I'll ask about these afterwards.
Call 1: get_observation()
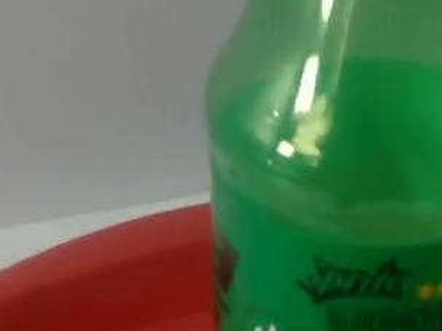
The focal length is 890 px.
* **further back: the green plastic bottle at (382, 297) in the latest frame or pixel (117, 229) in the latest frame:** pixel (117, 229) in the latest frame
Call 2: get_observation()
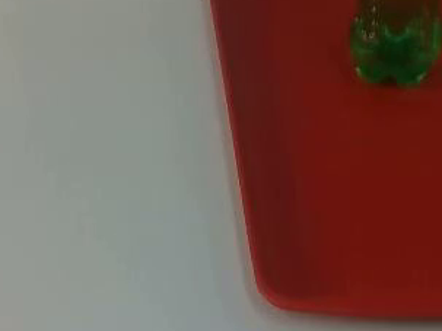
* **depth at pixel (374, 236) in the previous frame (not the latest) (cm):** 13.3
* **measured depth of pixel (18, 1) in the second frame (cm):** 68.4
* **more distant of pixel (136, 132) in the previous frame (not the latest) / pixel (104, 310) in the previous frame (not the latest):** pixel (136, 132) in the previous frame (not the latest)
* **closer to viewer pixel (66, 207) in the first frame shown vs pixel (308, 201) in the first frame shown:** pixel (308, 201) in the first frame shown
